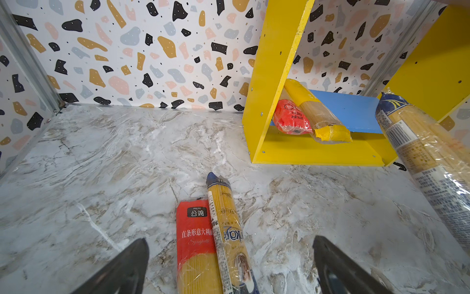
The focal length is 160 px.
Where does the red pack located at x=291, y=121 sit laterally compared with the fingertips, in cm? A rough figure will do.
13 cm to the right
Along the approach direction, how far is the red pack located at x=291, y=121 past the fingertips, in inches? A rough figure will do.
11 in
